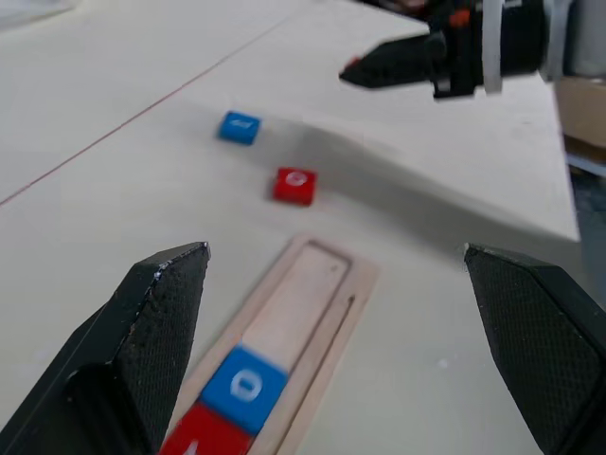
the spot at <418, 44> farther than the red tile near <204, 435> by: 8.9 cm
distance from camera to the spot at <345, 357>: 19.9 cm
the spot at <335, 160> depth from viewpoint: 31.5 cm
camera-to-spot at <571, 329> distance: 6.2 cm
